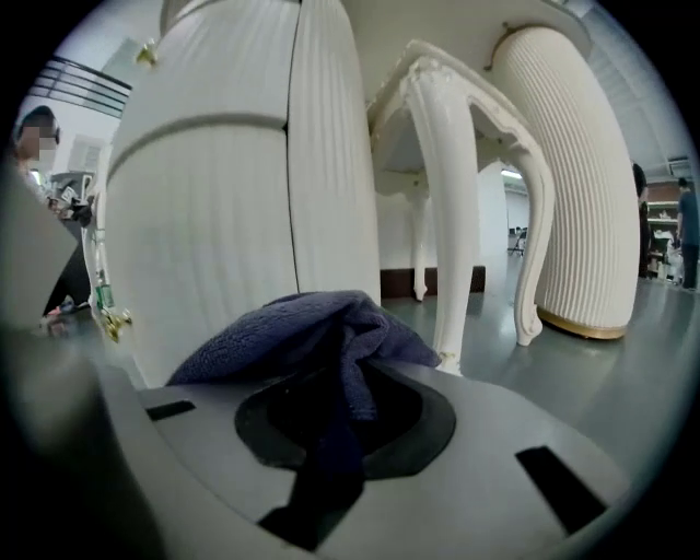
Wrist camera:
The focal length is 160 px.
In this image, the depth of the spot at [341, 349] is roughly 9.8 centimeters.
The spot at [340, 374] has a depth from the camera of 8.8 centimeters.
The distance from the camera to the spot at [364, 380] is 8.6 centimeters.
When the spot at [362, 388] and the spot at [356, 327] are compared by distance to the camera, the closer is the spot at [362, 388].
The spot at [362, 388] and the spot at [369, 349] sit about 2.5 centimeters from each other.
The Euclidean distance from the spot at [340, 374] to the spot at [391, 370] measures 2.9 centimeters.
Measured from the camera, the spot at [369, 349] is 10.0 centimeters away.
